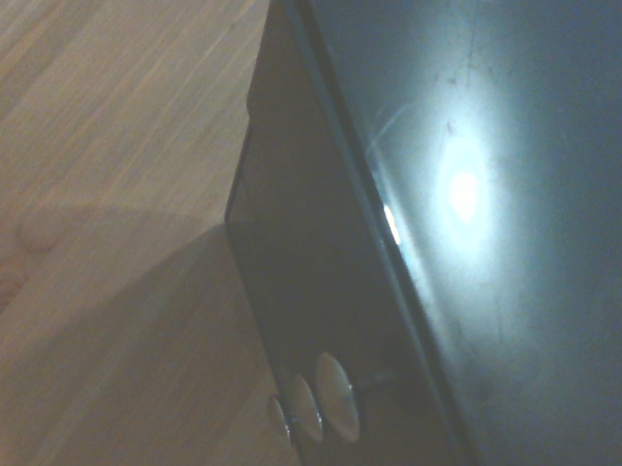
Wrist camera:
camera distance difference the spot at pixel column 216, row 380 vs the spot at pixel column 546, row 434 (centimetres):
14.9
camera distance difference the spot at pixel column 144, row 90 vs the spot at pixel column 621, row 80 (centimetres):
15.6
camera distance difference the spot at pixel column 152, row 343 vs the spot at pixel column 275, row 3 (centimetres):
12.4
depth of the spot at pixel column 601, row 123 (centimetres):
16.3
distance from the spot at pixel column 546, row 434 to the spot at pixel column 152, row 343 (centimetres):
18.0
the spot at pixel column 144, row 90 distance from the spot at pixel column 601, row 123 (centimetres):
20.7
